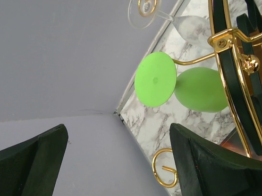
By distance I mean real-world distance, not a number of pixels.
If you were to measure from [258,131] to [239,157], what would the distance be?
10.7 cm

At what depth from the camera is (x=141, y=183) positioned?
0.580m

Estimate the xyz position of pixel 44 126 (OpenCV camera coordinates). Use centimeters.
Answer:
(-27.8, 9.2, 58.3)

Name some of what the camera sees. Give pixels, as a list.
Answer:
- green wine glass (201,89)
- clear glass (145,8)

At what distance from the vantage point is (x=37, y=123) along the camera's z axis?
58.1 cm

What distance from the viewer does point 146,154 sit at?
2.058ft

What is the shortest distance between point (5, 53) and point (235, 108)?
468mm

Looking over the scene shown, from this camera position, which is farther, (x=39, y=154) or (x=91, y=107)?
(x=91, y=107)

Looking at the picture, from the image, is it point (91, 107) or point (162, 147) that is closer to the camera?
point (162, 147)

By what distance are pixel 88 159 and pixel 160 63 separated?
1.401ft

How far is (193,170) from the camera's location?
0.321ft

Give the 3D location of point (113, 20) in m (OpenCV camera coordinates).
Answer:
(-0.048, -0.207, 0.499)

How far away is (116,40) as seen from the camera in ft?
1.801

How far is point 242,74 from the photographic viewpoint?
0.522ft

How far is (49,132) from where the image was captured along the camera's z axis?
11.7 cm

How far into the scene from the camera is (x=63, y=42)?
1.545 ft

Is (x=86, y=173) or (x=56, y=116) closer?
(x=86, y=173)

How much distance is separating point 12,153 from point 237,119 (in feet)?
0.581
